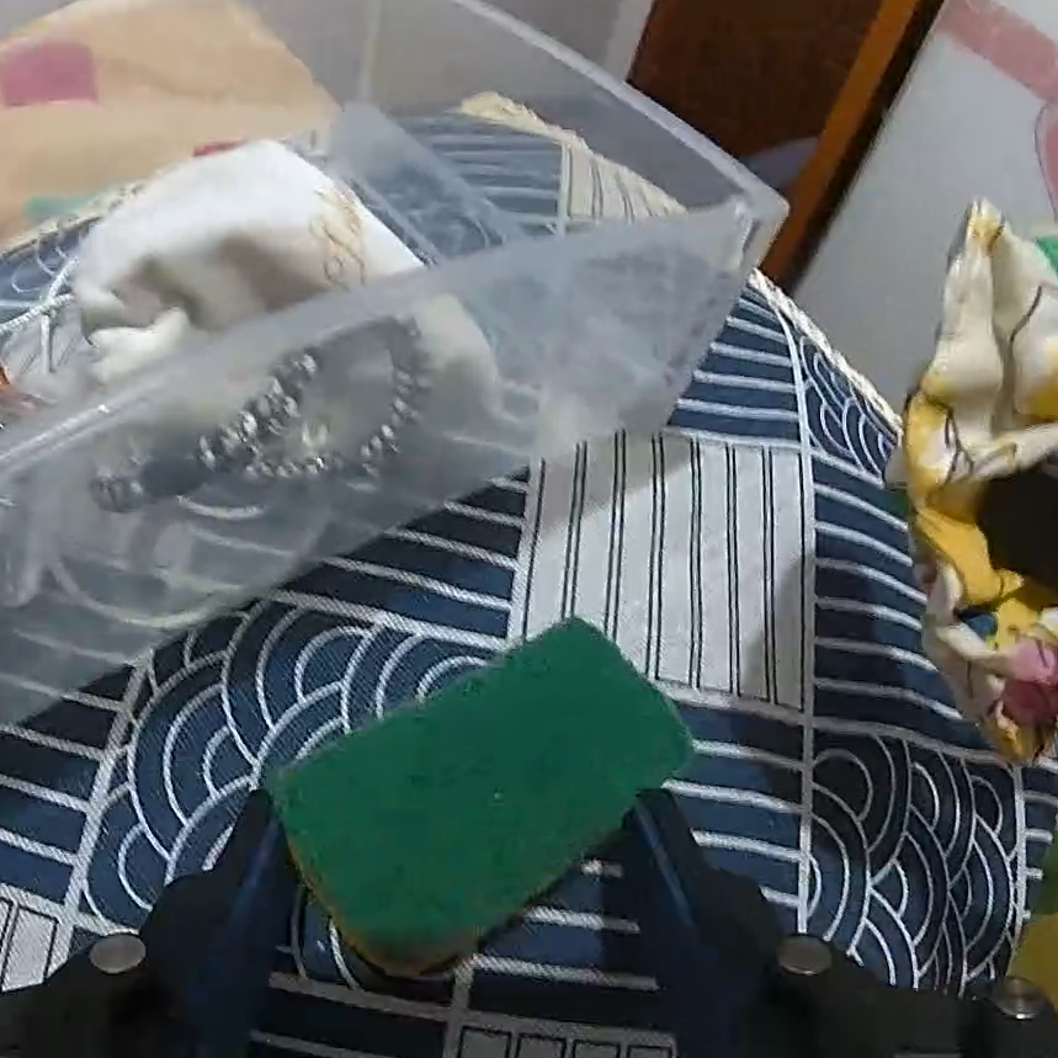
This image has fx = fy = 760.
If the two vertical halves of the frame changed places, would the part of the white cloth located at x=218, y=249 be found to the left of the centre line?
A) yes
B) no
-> B)
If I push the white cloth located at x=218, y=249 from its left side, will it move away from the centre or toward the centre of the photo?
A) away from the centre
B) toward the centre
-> B)
